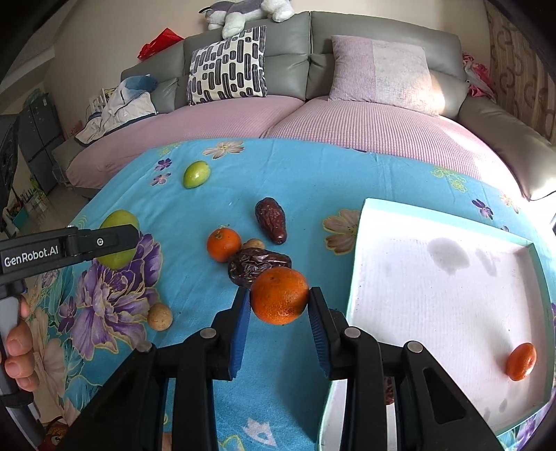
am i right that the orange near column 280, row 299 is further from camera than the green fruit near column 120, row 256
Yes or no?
no
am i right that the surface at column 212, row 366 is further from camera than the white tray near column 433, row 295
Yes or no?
no
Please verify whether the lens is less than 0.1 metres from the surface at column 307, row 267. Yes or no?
no
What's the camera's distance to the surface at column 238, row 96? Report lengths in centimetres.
Approximately 72.5 centimetres.
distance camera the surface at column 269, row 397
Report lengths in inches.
Maybe 5.0 inches.
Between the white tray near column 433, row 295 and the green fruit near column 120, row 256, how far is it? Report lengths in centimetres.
It comes to 27.3 centimetres.
